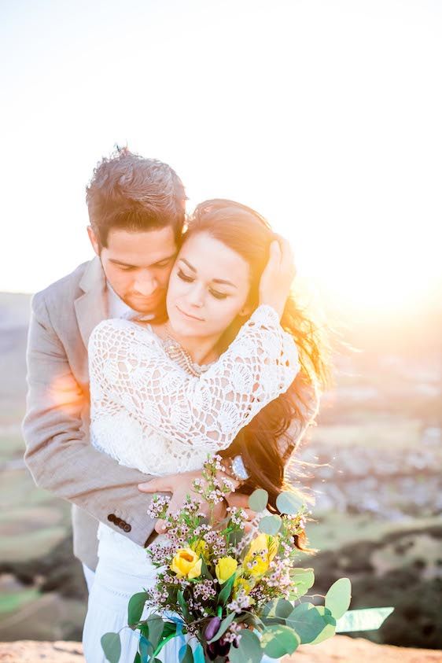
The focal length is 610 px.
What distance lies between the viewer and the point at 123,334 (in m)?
2.22

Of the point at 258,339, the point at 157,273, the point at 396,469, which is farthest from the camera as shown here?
the point at 396,469

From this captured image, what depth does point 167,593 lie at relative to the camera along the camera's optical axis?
5.16ft

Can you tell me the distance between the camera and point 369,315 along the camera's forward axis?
1141 centimetres

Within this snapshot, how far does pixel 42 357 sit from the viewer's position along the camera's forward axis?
2.87m

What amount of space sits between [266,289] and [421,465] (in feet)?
30.8

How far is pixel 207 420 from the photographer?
1985mm

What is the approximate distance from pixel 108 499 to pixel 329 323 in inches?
54.1

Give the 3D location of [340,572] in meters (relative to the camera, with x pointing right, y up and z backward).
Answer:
(1.44, -2.91, -7.39)

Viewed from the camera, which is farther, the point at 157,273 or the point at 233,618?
the point at 157,273

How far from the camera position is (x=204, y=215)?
2502 mm

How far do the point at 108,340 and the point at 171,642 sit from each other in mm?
1088

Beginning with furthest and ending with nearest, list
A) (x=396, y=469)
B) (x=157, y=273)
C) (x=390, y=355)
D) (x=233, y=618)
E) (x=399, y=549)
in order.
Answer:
1. (x=390, y=355)
2. (x=396, y=469)
3. (x=399, y=549)
4. (x=157, y=273)
5. (x=233, y=618)

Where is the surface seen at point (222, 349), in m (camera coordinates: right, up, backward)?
(0.01, -0.08, -2.67)

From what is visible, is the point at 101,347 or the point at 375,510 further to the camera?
the point at 375,510

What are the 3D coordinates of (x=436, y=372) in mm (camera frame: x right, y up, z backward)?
(4752, -900, -13500)

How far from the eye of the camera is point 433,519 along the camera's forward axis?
916 centimetres

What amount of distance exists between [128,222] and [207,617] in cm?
148

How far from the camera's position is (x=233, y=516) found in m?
1.61

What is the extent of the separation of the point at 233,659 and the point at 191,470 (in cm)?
83

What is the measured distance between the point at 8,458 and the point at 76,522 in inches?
262

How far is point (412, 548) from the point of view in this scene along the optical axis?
27.0 ft

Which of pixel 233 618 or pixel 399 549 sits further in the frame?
pixel 399 549
